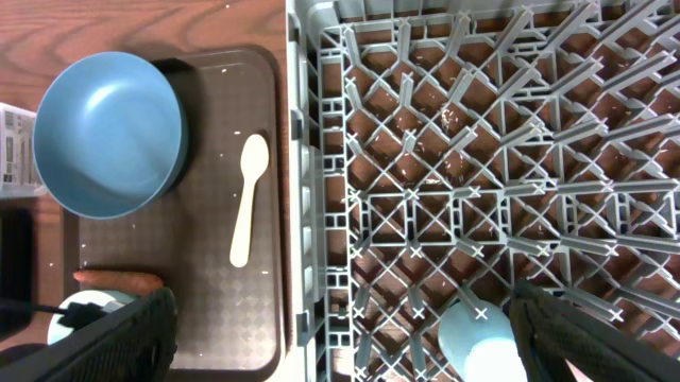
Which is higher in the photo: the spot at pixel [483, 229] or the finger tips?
The spot at pixel [483, 229].
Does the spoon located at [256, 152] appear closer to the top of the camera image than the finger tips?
Yes.
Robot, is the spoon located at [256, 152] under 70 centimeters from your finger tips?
Yes.
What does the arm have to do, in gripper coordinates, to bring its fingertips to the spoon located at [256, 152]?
9.9 centimeters left, 6.1 centimeters down, 32.5 centimeters forward.
